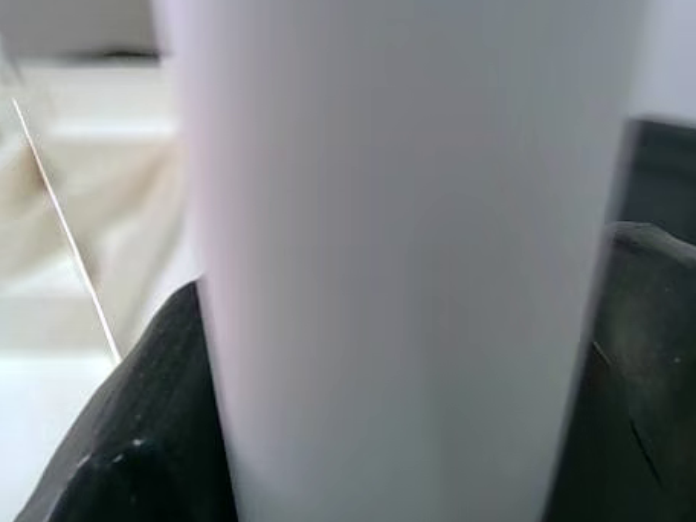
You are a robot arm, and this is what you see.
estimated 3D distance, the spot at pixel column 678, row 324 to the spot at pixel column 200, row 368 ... 5.1 cm
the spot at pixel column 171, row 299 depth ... 7.5 cm
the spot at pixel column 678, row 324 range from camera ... 6.4 cm
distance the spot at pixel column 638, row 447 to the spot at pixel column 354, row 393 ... 3.7 cm
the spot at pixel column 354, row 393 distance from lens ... 5.5 cm
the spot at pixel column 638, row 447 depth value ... 7.0 cm
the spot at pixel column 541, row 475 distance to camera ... 6.2 cm
